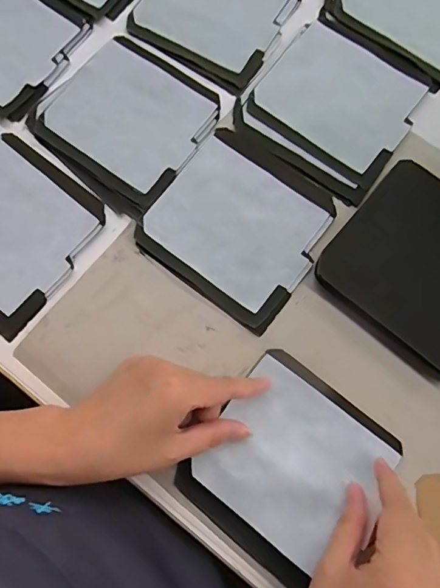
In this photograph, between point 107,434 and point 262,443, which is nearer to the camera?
point 107,434

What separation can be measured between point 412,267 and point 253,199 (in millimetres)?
143

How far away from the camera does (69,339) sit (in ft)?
1.227

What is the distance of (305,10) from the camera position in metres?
0.447

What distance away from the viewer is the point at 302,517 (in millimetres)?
329

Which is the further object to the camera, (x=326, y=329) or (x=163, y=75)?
(x=163, y=75)

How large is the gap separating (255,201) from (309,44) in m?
0.166

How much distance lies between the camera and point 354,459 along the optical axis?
0.348 m

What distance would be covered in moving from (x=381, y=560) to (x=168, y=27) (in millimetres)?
465

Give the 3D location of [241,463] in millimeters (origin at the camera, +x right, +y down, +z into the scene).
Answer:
(16, 123, 339)

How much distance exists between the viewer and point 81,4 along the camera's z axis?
44.5cm

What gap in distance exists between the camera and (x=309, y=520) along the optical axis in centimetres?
32.8

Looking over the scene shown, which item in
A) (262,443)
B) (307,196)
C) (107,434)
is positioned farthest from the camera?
(307,196)

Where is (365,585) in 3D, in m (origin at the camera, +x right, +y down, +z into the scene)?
(0.084, 0.168, 0.270)

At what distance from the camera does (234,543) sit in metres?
0.341

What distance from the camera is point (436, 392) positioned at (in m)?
0.362

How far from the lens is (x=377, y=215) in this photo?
1.252 feet

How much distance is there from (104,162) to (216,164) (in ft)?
0.322

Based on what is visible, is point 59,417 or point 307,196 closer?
point 59,417

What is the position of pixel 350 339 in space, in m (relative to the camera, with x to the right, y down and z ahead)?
(0.106, 0.037, 0.379)

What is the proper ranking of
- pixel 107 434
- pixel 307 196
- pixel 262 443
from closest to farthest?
1. pixel 107 434
2. pixel 262 443
3. pixel 307 196

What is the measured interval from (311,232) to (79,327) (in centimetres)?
20.6

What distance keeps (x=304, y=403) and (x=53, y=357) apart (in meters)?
0.201
